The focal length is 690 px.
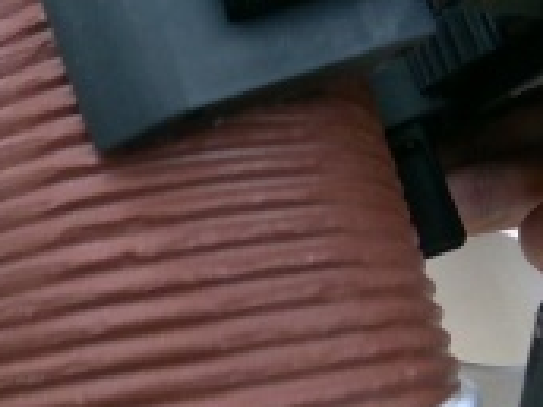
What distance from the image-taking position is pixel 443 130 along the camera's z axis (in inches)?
6.42

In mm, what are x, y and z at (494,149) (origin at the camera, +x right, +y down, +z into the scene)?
(47, -11, 164)

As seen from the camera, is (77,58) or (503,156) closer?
(77,58)

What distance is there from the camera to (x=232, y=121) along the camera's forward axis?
7.2 cm

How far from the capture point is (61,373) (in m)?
0.064

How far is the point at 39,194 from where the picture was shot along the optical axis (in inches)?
2.68

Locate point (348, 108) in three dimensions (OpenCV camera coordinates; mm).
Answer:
(8, -10, 82)

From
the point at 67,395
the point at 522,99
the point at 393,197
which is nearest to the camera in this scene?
the point at 67,395

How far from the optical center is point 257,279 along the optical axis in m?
0.069

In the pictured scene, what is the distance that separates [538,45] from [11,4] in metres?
0.077

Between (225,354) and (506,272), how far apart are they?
21.9 centimetres

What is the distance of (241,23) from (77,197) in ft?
0.075

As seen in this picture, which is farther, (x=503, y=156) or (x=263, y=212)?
(x=503, y=156)

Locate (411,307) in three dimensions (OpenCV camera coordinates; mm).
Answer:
(15, 12, 80)

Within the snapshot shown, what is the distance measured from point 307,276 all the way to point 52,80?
33 mm

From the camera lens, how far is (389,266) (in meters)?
0.079

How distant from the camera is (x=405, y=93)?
0.455 feet

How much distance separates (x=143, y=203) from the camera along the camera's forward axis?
0.223ft

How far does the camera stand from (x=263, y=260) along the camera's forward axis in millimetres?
70

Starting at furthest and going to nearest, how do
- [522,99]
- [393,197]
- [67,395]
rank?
[522,99] > [393,197] > [67,395]

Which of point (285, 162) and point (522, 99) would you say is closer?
point (285, 162)
